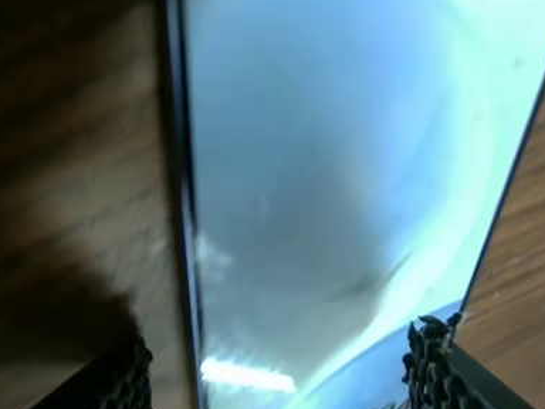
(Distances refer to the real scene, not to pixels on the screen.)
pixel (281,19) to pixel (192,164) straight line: 27 millimeters
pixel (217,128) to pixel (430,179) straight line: 51 millimeters
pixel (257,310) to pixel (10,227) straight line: 52 millimeters
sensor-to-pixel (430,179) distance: 101 millimeters
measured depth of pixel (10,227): 71 millimeters
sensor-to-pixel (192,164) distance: 77 millimeters
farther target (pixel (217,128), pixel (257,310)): Pixel (257,310)
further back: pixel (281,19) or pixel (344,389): Pixel (344,389)
